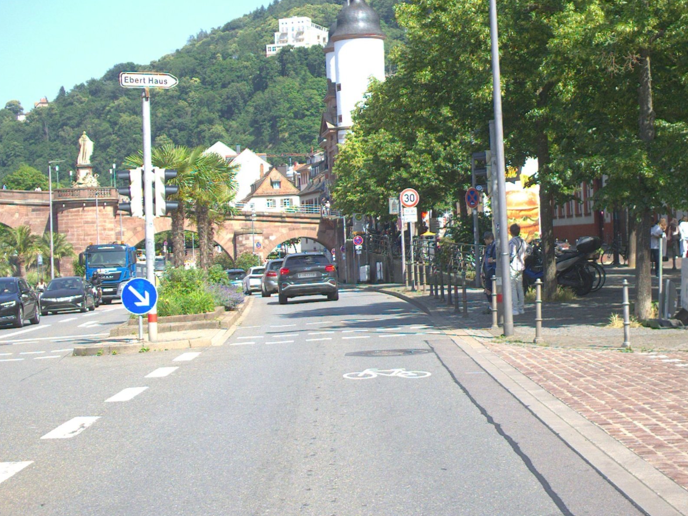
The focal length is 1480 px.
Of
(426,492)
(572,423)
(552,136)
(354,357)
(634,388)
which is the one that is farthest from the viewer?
(552,136)

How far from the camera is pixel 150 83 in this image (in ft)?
86.2

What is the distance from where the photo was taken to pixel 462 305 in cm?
3249

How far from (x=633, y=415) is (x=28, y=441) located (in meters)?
4.99

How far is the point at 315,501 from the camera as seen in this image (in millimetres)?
8764

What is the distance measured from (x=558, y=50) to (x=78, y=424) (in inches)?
569

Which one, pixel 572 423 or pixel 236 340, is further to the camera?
pixel 236 340

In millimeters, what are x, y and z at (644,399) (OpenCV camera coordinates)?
(2707, 1268, 13367)

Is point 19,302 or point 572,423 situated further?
point 19,302

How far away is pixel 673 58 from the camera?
25006mm

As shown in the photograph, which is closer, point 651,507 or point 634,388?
point 651,507

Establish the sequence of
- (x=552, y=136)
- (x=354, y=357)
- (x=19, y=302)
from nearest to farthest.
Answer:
(x=354, y=357) < (x=552, y=136) < (x=19, y=302)

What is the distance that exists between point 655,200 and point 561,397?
33.5ft

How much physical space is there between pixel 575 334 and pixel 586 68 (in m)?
4.29

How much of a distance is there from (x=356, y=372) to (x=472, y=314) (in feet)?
41.6

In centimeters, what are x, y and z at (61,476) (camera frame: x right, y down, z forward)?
(-188, 145, 989)

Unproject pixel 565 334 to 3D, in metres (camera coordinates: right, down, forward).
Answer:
(3.48, 1.18, 23.23)

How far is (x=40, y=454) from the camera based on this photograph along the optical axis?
36.6 ft

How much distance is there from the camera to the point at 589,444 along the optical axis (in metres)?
10.7

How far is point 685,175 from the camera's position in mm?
23576

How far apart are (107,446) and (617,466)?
13.2 ft

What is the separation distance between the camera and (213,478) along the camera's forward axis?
383 inches

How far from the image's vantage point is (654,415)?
1219cm
